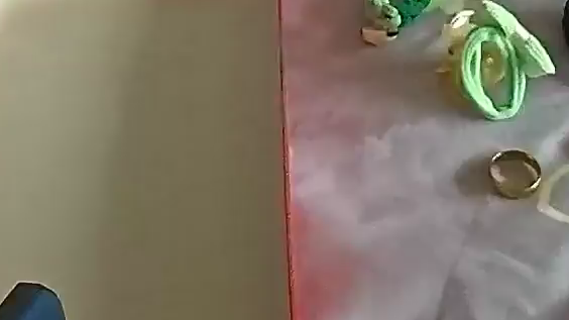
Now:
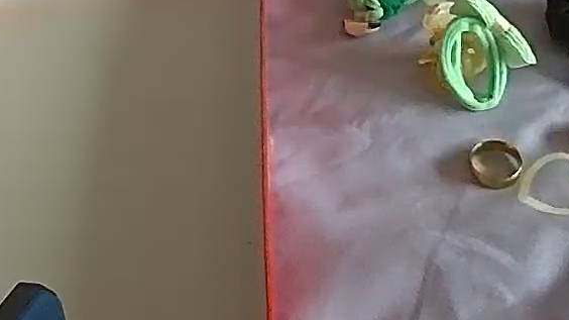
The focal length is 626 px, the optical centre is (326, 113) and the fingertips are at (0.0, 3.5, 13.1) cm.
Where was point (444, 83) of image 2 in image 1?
[464, 92]
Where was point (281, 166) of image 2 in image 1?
[303, 177]
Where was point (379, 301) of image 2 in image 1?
[402, 314]
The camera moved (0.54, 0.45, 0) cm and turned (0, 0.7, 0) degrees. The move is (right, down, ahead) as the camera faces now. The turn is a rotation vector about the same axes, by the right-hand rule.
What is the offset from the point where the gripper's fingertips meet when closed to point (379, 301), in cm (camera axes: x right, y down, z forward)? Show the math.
In image 1: (402, 314)
Lens distortion: too large to triangulate
Depth by eye ~ 20.8 cm
Right of the camera ~ 1.8 cm
Down from the camera ~ 6.5 cm
Offset = (right, down, depth) - fingertips = (1.8, 6.5, 20.8) - (0.0, 3.5, 13.1) = (1.8, 3.0, 7.7) cm
Would closing now pinch that exact spot? no
